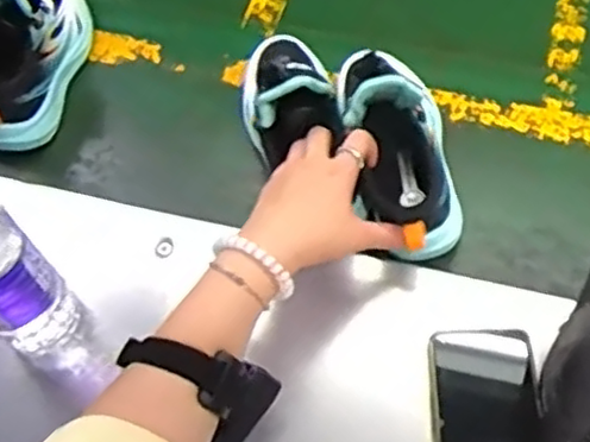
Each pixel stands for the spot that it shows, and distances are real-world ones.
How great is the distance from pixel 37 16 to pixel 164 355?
0.373 meters

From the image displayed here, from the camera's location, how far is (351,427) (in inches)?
22.64

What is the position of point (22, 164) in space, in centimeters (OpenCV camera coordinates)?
(-25.4, -5.3, 72.3)

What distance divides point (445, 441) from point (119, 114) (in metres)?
0.432

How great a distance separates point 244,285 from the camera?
49.8cm

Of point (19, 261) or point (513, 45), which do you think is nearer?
point (19, 261)

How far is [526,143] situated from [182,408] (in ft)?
1.302

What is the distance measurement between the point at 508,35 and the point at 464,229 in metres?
0.219

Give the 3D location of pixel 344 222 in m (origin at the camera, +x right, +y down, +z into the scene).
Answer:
(0.035, 0.001, 0.536)

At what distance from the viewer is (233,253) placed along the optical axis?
1.655 feet

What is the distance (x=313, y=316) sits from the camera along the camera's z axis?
64.4 centimetres

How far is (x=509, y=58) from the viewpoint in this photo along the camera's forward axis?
73.2 cm

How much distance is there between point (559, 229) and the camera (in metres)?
0.651

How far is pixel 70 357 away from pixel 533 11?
0.538m

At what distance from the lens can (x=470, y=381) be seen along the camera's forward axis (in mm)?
551

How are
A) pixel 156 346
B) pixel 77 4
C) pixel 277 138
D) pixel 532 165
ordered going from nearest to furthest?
pixel 156 346
pixel 277 138
pixel 532 165
pixel 77 4

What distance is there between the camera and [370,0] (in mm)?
767

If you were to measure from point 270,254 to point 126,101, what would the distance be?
1.039 feet

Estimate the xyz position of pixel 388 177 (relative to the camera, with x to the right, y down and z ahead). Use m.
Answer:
(0.079, -0.036, 0.645)

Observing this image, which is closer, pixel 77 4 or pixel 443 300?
pixel 443 300

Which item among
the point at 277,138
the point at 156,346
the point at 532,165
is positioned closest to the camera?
the point at 156,346

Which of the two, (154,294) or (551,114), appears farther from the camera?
(551,114)

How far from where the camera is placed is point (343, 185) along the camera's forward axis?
21.71 inches
